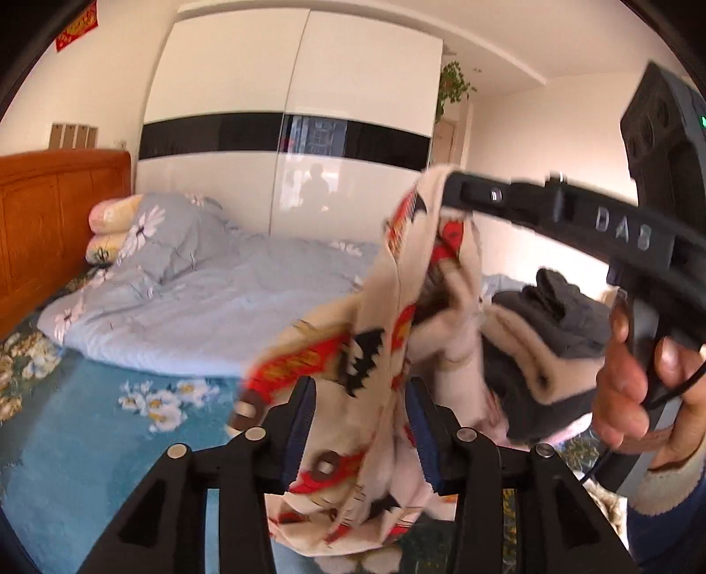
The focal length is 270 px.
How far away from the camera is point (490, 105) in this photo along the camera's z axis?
84.98 inches

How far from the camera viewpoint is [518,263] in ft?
7.22

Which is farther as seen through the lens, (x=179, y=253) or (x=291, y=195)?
(x=291, y=195)

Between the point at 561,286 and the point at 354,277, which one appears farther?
the point at 354,277

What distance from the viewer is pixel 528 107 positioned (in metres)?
1.64

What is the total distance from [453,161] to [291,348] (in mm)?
3682

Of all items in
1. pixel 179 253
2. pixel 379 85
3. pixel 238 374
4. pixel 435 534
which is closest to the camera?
pixel 435 534

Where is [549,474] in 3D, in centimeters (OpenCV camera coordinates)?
(5.6, 4.7, 5.2)

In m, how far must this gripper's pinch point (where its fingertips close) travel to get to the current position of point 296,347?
0.04

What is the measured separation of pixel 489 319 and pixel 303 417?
0.38 meters

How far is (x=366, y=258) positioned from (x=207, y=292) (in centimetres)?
70.6

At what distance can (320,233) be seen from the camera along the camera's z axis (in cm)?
177.2

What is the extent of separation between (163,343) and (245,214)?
1.37 m

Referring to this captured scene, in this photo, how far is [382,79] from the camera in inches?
53.18

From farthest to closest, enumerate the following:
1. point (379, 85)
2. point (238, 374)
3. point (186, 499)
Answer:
point (379, 85), point (238, 374), point (186, 499)

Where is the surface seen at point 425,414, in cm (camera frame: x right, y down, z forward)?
(2.5, 3.8, 9.2)

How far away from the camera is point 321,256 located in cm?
116.1

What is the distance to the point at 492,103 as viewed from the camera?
2130 millimetres

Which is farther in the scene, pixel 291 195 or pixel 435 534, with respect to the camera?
pixel 291 195

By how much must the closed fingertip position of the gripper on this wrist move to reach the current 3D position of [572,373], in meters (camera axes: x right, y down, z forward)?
(0.278, 0.047, 0.131)

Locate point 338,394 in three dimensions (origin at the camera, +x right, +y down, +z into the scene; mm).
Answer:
(-10, 44, 138)

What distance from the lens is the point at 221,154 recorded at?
137.8 centimetres

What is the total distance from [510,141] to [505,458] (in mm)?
3026

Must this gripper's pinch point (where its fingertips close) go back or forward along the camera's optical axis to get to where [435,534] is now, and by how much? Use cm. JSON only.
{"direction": "forward", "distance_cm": 12.1}

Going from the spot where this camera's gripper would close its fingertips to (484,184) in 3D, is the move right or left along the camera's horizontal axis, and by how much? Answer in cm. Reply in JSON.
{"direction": "right", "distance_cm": 5.9}

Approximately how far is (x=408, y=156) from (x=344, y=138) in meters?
0.47

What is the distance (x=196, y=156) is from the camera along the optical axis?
133.2 cm
